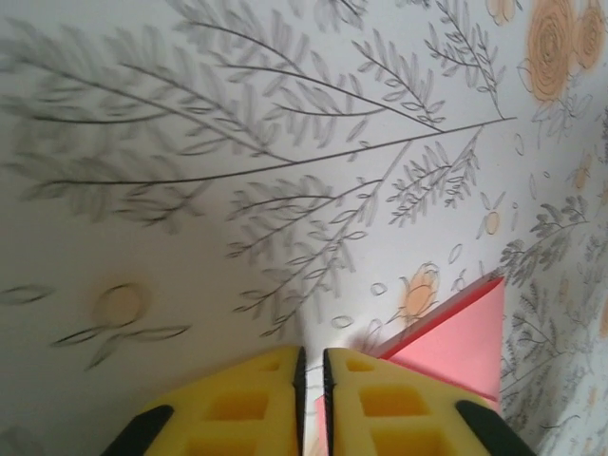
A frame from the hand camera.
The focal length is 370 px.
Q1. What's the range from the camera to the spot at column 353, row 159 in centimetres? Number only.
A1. 9.6

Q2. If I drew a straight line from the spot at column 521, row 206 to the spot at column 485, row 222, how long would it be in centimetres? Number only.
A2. 2.8

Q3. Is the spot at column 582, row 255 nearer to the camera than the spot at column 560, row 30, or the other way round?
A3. spot at column 560, row 30

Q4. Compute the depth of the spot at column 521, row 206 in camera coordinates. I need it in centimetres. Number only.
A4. 15.7

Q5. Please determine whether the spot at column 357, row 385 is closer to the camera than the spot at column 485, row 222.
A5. yes

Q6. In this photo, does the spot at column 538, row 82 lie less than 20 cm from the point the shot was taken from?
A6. yes

